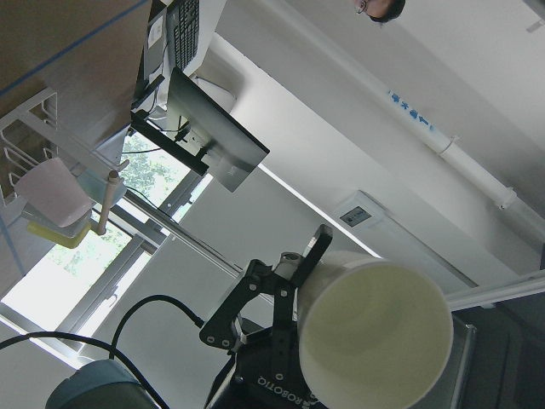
> Looking at this photo, what's the depth of the surface at (135, 259) (cm)? Just the number.
266
> Based on this photo, what's the distance between the surface at (230, 48) and the surface at (207, 153) (cm)? Just the number.
131
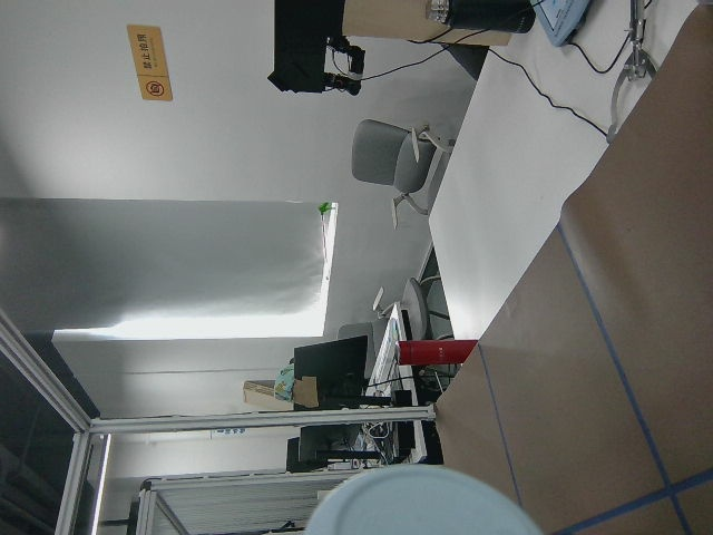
> Looking at this photo, what's the depth of the surface at (676, 453) (cm)? Just the number.
57
> Based on this photo, what's the distance between the surface at (676, 453) and the surface at (582, 390) (cm)? Just the number.
18
